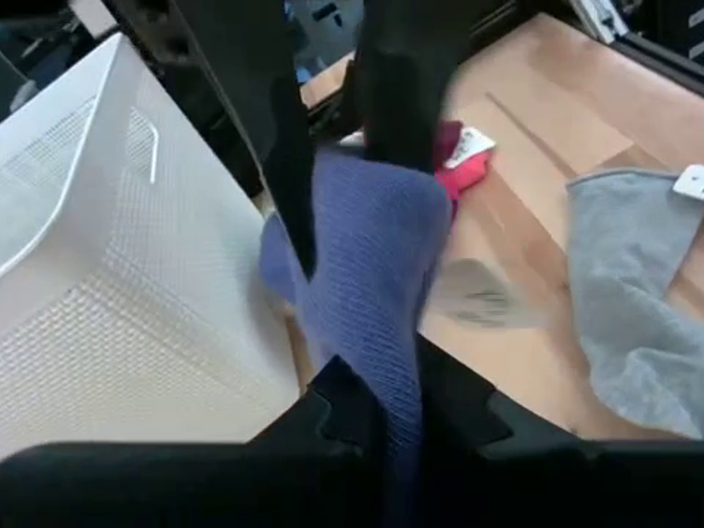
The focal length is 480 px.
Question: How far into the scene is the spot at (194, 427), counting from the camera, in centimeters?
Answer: 31.6 cm

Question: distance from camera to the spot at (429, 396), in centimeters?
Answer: 7.5 cm

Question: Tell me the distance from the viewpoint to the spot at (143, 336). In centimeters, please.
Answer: 24.9 cm

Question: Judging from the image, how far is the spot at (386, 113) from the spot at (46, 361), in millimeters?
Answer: 221 mm

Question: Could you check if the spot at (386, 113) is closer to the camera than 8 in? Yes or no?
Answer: yes

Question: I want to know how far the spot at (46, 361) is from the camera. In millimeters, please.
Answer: 231 mm

